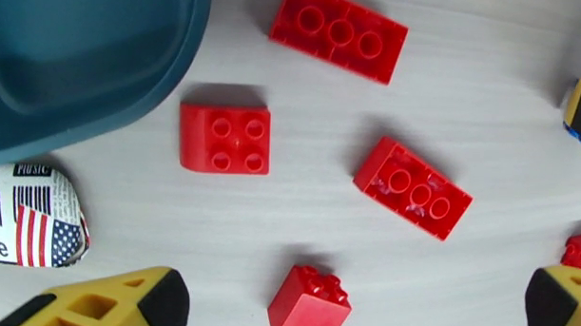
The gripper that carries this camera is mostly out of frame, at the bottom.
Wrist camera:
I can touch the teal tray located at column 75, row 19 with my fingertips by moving 145 millimetres left, 48 millimetres up and 117 millimetres forward.
